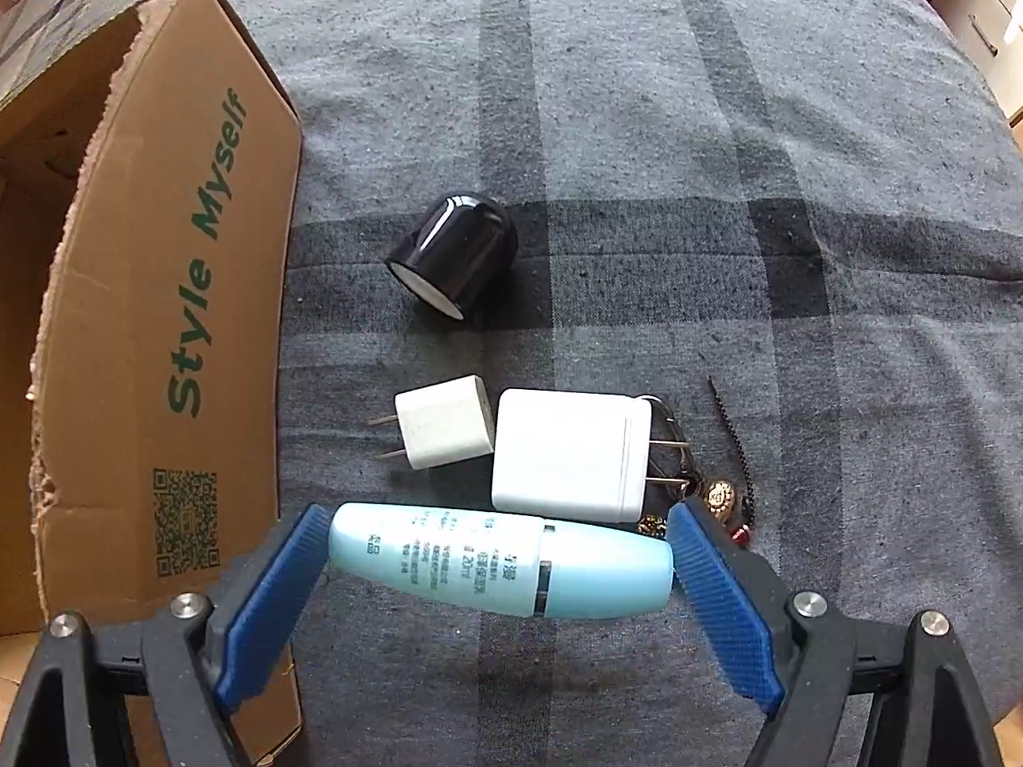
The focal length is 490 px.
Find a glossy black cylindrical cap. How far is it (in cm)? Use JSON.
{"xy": [452, 255], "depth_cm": 16.4}
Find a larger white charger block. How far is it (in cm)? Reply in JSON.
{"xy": [569, 452], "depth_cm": 15.4}
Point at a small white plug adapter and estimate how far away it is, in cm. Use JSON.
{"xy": [442, 424], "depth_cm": 16.1}
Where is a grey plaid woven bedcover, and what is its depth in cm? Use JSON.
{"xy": [669, 98], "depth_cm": 19.3}
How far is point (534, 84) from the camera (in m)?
0.21
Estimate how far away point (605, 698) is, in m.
0.15
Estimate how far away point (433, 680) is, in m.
0.16
